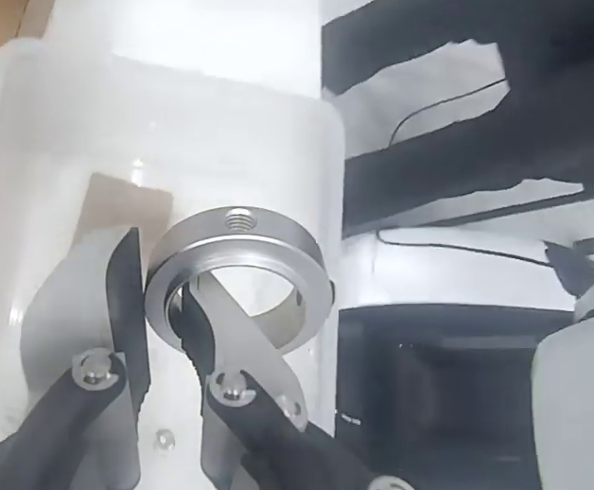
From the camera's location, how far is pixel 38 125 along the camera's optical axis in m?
0.28

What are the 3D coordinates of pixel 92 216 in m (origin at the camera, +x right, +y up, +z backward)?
(-0.142, 0.022, -0.300)

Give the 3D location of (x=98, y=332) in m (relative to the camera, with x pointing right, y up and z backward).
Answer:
(-0.045, -0.020, -0.098)

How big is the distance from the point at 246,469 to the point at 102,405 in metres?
0.03

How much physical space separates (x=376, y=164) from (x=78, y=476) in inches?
36.83

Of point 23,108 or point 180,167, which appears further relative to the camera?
point 180,167

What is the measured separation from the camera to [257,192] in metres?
0.35

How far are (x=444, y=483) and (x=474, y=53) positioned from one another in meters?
1.21

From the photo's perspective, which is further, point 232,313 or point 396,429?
point 396,429

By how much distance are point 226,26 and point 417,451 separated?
27.10 inches

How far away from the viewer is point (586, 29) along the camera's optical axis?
918 mm

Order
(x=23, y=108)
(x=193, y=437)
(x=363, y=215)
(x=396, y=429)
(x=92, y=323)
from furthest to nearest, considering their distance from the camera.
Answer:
(x=363, y=215)
(x=396, y=429)
(x=193, y=437)
(x=23, y=108)
(x=92, y=323)

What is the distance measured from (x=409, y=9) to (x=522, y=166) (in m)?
0.35

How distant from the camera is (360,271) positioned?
0.85 m

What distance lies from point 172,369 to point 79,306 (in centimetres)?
21.3

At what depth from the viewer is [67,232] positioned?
290mm

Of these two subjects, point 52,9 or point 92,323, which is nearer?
point 92,323

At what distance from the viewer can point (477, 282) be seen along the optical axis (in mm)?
864

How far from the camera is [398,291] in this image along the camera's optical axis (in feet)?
2.68

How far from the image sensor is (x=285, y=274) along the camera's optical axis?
131 mm

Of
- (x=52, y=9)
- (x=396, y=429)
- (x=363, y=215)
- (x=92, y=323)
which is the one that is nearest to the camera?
(x=92, y=323)

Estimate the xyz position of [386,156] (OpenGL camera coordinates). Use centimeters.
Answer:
(16.6, 16.9, -96.0)

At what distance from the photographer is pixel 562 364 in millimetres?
362
